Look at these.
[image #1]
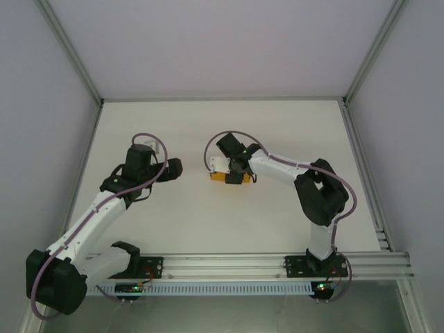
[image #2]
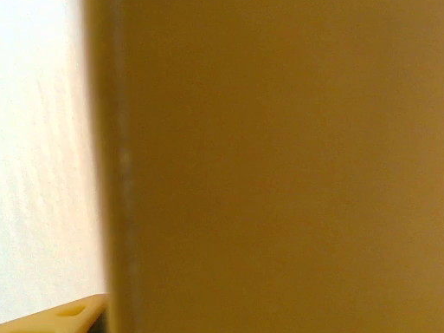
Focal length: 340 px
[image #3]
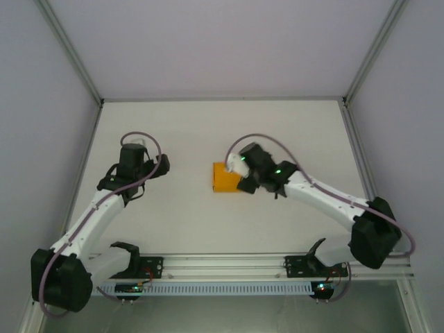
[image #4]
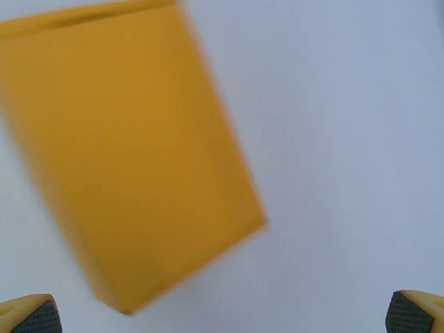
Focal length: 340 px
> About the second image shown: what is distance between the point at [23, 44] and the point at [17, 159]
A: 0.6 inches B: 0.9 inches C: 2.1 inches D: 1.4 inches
D
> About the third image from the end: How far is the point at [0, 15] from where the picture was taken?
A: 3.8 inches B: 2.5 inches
A
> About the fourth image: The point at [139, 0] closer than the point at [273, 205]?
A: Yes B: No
A
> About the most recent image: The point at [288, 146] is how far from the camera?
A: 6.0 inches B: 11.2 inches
B
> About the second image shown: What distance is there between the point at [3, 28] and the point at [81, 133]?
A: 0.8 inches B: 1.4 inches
B
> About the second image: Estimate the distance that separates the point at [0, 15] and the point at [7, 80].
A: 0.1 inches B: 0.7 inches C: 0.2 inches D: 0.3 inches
B
